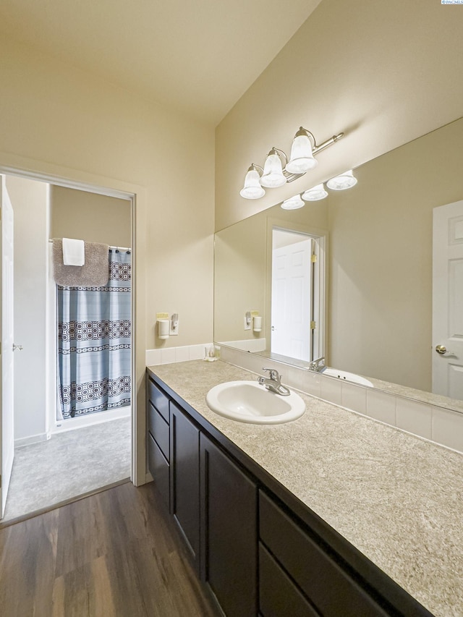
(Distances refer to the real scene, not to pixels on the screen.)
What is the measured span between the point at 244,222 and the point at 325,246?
2.49 feet

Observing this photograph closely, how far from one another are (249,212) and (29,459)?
8.73ft

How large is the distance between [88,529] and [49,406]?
1.48m

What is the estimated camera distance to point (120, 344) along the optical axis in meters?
3.04

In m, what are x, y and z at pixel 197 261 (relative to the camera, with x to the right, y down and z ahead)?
(-0.27, -0.38, 2.10)

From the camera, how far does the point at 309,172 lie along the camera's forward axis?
1.35 meters

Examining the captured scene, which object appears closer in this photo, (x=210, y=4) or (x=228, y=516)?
(x=228, y=516)

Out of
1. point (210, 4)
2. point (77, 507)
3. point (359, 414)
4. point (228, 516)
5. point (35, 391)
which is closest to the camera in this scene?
point (228, 516)

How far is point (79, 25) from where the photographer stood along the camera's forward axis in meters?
1.38

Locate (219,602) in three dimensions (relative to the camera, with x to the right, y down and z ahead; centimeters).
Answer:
(-5, 115, 103)

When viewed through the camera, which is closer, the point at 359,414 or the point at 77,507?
the point at 359,414

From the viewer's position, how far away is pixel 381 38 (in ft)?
3.38

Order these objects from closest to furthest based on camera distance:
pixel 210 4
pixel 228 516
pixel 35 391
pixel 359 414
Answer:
pixel 228 516, pixel 359 414, pixel 210 4, pixel 35 391

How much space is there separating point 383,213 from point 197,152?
162cm

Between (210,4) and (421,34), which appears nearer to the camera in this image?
(421,34)

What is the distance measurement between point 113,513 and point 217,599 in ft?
2.92

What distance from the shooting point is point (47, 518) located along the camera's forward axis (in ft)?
5.19

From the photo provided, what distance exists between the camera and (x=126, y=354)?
308cm

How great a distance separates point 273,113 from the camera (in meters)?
1.59

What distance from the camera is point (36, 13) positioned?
4.33 ft

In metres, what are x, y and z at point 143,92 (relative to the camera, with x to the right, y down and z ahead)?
(-0.60, -1.48, 1.80)

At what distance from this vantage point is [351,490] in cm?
66

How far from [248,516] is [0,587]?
134 centimetres
